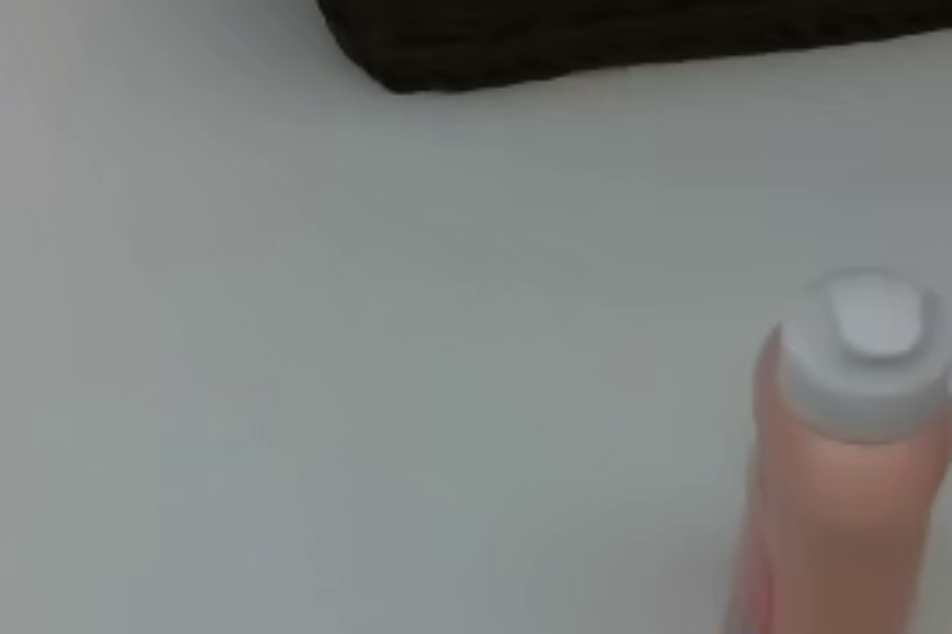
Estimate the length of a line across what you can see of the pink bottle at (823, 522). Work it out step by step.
Actual span ≈ 3.2 cm
Edge pixels: (743, 512), (927, 535)
Apparent span = √((927 - 743)² + (535 - 512)²) = 185 px
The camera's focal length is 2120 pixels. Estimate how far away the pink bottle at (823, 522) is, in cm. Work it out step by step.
Distance = focal length · actual span / apparent span = 2120 · 3.2 / 185 = 36.7 cm
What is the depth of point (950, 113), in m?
0.550
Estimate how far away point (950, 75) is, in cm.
55.9
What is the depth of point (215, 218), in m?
0.537
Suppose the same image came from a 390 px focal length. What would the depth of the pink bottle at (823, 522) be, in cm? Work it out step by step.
Distance = focal length · actual span / apparent span = 390 · 3.2 / 185 = 6.7 cm
